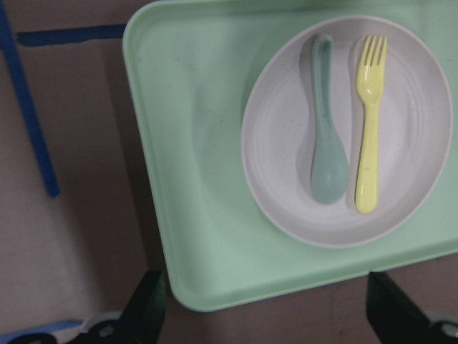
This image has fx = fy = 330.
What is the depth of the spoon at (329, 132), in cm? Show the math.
Real span ≈ 14.9 cm
Edge pixels: (329, 36), (329, 203)
Span in the image = 203 - 36 = 167 px
Depth = focal length · real span / span in the image = 330 · 14.9 / 167 = 29.4 cm
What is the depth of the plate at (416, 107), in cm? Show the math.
Real span ≈ 20.4 cm
Edge pixels: (304, 241), (388, 20)
Span in the image = √((388 - 304)² + (241 - 20)²) = 236 px
Depth = focal length · real span / span in the image = 330 · 20.4 / 236 = 28.5 cm
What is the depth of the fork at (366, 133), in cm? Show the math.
Real span ≈ 16.0 cm
Edge pixels: (362, 212), (373, 35)
Span in the image = √((373 - 362)² + (212 - 35)²) = 177 px
Depth = focal length · real span / span in the image = 330 · 16.0 / 177 = 29.8 cm
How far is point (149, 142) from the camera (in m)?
0.267
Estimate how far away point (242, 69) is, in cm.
27.1
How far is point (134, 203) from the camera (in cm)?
28.0
